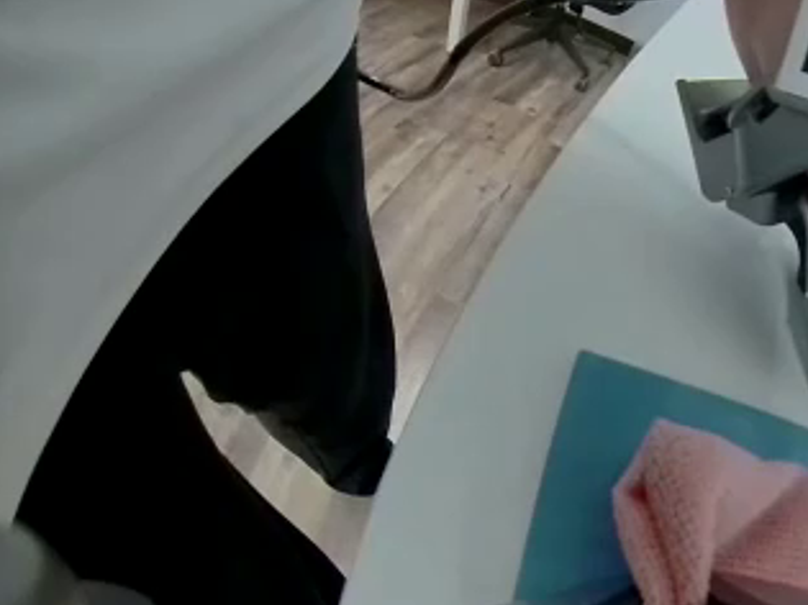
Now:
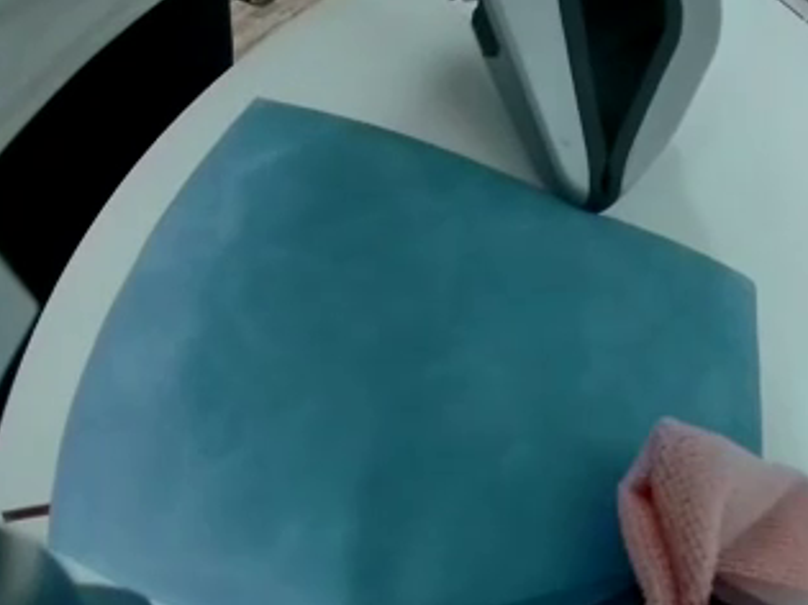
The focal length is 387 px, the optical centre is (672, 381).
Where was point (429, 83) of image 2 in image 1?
[717, 311]
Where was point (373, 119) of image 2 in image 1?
[691, 367]
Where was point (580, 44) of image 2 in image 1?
out of view
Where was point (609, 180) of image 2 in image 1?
out of view
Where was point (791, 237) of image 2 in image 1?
out of view
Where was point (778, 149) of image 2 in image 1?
out of view
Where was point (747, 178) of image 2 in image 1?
out of view
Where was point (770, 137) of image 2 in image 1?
out of view
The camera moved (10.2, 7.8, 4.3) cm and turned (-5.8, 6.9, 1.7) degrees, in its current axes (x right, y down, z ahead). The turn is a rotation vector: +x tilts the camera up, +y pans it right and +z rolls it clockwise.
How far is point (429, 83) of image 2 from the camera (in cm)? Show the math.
Match in image 1: (717, 311)
Lens distortion: too large to triangulate
Estimated depth ≈ 12.5 cm
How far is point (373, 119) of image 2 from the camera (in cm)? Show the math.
Match in image 1: (691, 367)
Lens distortion: too large to triangulate
Estimated depth ≈ 10.8 cm
